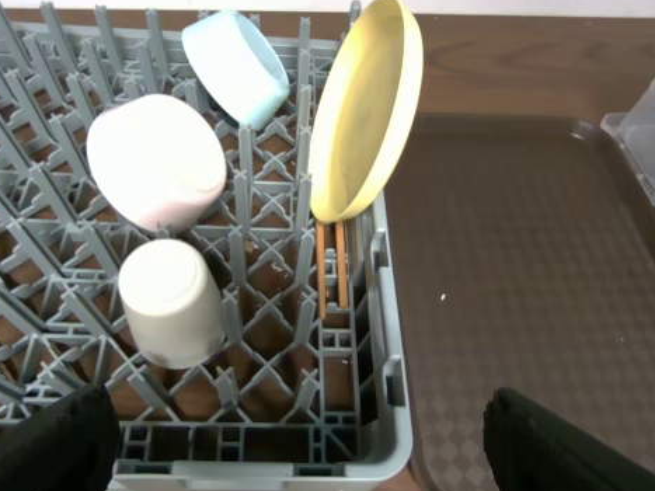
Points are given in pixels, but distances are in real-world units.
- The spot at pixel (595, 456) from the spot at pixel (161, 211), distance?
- 33.7 cm
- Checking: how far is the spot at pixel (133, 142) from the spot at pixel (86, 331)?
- 16.2 cm
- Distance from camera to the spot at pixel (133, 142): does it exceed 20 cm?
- yes
